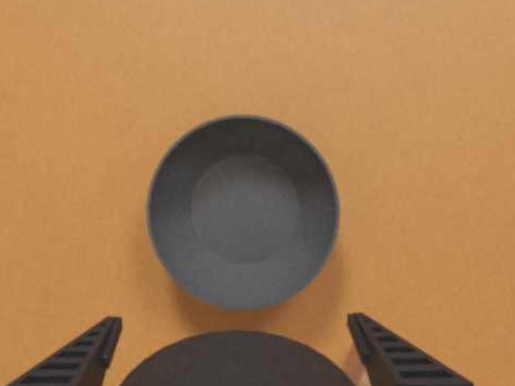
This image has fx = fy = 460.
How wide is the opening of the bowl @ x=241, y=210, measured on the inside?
Approx. 4 inches
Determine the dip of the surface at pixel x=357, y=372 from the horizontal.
Approx. 89°
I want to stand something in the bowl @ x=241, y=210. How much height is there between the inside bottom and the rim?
Approx. 1 inch
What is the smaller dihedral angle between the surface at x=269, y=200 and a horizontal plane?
Approx. 0°
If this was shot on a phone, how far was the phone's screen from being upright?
Approx. 88°
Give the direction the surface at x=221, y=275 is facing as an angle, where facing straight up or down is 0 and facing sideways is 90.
Approx. 50°
